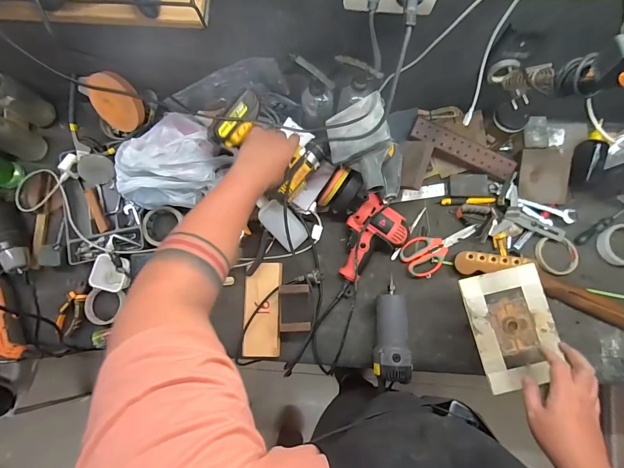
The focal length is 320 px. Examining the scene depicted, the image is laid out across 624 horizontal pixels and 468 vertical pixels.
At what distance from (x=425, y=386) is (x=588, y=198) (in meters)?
0.73

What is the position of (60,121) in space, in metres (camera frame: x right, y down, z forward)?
(-0.630, -0.283, 0.807)

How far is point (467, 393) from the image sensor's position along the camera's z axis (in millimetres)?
1014

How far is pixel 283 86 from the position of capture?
25.51 inches

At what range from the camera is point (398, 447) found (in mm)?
301

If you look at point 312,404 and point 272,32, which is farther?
point 312,404

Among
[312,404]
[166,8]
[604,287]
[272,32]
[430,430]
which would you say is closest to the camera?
[430,430]

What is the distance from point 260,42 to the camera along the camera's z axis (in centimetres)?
61.7

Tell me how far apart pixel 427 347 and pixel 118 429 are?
0.64 m

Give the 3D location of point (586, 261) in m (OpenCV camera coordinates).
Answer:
(0.611, 0.060, 0.717)

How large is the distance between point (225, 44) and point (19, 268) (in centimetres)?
66.5

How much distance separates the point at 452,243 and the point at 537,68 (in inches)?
14.28

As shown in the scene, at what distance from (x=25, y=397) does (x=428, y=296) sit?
1327 millimetres

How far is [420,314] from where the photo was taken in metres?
0.72

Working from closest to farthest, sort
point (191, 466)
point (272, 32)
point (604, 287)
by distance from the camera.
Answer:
point (191, 466) < point (272, 32) < point (604, 287)

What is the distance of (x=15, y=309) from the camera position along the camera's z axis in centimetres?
72.9

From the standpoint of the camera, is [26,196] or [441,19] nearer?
[441,19]

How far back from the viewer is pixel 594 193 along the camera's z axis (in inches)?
28.16

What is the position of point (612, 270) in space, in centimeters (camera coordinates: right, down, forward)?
(65.3, 7.8, 70.1)

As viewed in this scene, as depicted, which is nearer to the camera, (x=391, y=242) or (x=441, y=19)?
(x=441, y=19)

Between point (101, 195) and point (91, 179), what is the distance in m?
0.04

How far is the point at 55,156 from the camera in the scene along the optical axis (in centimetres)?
79.1

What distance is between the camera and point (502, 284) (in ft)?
2.01
